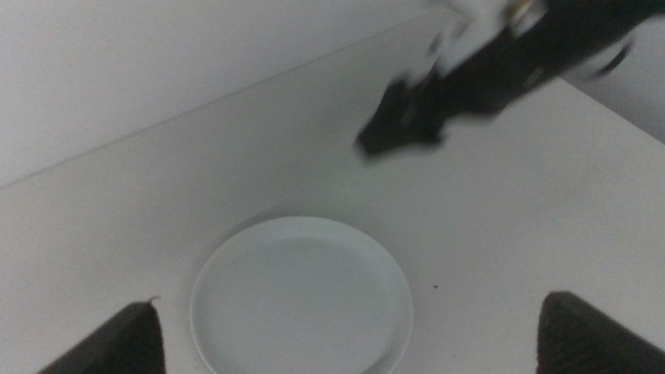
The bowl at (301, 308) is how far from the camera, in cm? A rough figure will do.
55 centimetres
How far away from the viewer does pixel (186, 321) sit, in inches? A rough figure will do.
21 inches
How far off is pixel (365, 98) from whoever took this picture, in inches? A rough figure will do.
30 inches
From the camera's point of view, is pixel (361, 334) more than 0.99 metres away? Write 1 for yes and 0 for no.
0
